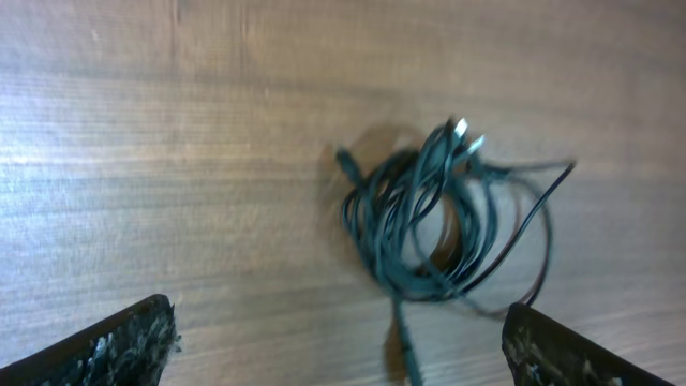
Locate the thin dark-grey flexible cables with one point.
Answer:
(388, 232)

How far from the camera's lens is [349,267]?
0.703ft

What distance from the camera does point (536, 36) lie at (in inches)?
10.87

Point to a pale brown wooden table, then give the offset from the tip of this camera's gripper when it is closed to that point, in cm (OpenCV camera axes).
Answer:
[161, 161], offset (-9.5, -5.1, 8.6)

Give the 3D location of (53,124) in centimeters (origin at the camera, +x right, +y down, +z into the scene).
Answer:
(-14.0, -3.3, 16.6)

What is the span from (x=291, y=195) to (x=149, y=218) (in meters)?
0.075

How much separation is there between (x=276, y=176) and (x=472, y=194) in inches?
5.43

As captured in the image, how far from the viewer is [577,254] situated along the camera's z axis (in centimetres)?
28.2

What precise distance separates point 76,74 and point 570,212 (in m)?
0.344

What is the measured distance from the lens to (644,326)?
307mm

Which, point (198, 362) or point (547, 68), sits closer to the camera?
point (198, 362)

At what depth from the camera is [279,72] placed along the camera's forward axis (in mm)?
204

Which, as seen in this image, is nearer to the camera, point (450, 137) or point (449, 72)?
point (450, 137)

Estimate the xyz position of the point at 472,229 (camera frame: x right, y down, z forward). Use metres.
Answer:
(0.088, 0.025, 0.238)

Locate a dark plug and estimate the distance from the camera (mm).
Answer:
(343, 161), 214 mm

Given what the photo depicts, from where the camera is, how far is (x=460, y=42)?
0.250m

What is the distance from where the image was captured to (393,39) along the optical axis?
0.231m

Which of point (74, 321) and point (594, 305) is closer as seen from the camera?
point (74, 321)

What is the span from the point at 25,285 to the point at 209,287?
0.081 metres

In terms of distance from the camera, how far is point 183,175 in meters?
0.185
